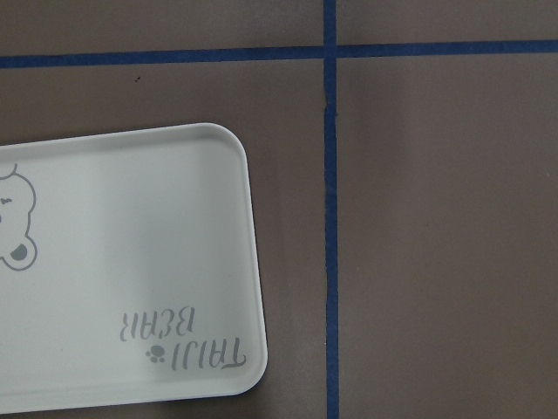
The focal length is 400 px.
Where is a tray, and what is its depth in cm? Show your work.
Pixel: (131, 297)
Edges: (113, 134), (135, 402)
Apparent size = √((135 − 113)² + (402 − 134)²) = 269 px
Actual size ≈ 22.3 cm
Depth = focal length × actual size / apparent size = 400 × 22.3 / 269 = 33.2 cm
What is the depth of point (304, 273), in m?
0.33
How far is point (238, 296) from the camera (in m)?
0.34
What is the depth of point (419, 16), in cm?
32.4
